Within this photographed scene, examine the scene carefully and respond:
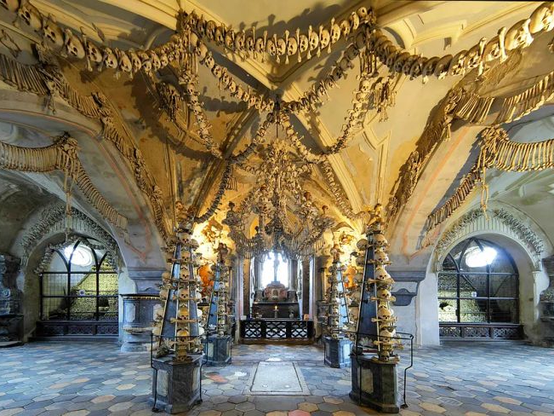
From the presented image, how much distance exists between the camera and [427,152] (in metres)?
6.52

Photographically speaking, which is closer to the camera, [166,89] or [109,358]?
[166,89]

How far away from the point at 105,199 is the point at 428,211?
273 inches

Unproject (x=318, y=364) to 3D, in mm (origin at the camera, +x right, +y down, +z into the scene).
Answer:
(819, 3063, 6973)

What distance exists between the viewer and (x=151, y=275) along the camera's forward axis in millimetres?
8886

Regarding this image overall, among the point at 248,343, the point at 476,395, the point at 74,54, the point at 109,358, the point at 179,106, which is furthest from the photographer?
the point at 248,343

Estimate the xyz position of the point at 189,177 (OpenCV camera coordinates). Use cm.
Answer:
(-199, -69, 810)

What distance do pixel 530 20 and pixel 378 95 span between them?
241cm

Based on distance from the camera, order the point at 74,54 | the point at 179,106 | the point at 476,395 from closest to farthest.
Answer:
1. the point at 74,54
2. the point at 476,395
3. the point at 179,106

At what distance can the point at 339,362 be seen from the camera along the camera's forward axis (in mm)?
6654

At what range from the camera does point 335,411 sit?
14.4ft

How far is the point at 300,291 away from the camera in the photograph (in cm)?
1314

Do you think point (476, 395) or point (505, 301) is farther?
point (505, 301)

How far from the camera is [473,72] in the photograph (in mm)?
5237

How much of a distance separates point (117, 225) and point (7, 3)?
576 centimetres

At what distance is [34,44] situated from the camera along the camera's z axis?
4161mm

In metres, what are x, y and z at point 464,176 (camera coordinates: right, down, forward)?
(3.68, -0.63, 6.96)

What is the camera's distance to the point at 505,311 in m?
10.8

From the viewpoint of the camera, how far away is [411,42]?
14.9 ft

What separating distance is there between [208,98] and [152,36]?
2.14 metres

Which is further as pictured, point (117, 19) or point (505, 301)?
point (505, 301)

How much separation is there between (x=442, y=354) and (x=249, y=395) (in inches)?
212

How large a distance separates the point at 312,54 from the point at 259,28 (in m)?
0.82
